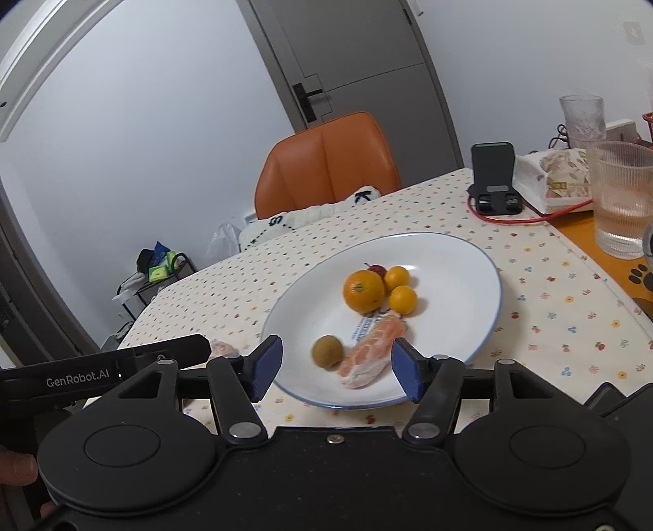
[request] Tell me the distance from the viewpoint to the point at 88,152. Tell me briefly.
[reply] Looks like 150.3 cm.
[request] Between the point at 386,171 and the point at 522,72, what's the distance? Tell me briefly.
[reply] Approximately 69.1 cm.
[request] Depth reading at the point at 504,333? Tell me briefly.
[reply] Maybe 20.9 cm.
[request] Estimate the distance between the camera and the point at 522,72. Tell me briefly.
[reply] 74.2 cm.
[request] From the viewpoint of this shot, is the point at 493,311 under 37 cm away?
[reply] Yes.
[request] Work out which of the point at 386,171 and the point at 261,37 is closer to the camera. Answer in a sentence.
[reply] The point at 386,171 is nearer the lens.
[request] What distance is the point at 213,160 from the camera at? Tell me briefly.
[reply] Looks like 165.6 cm.
